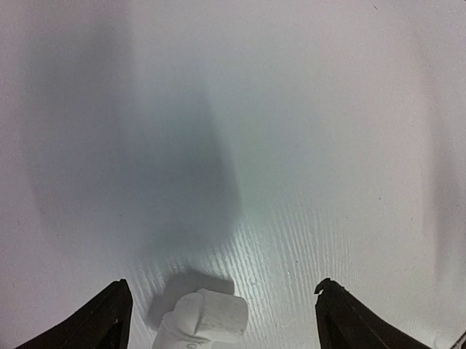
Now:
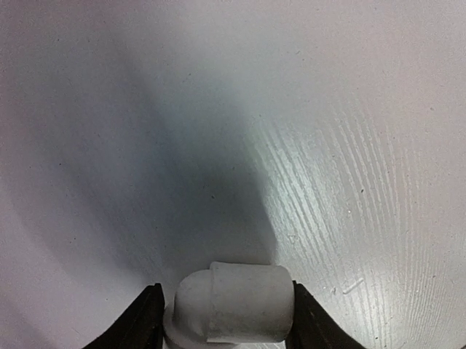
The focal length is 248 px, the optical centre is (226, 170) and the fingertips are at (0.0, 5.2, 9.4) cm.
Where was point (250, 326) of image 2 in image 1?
[224, 325]
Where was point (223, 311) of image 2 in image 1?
[209, 313]
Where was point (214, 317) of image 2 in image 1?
[205, 315]
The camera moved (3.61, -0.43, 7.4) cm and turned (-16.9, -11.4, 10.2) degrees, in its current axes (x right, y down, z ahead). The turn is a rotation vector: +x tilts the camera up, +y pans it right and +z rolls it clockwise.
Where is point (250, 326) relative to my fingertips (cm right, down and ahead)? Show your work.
In image 1: (224, 325)
Lens distortion: too large to triangulate
Depth ≈ 7.4 cm
Right of the camera ≈ 0.8 cm
Down from the camera ≈ 5.5 cm
From the fingertips = (right, down, depth) - fingertips = (0.8, 5.5, 7.4) - (0.0, 5.2, 9.4) = (0.8, 0.3, -2.0) cm
Is that point where the fingertips would close? yes
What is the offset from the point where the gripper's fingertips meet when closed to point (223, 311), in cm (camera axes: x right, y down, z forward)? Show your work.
In image 1: (209, 313)
Lens distortion: too large to triangulate
Depth ≈ 7.5 cm
Right of the camera ≈ -0.1 cm
Down from the camera ≈ 4.8 cm
From the fingertips = (right, down, depth) - fingertips = (-0.1, 4.8, 7.5) - (0.0, 5.2, 9.4) = (-0.1, -0.4, -1.9) cm
Is that point where the fingertips would close? maybe
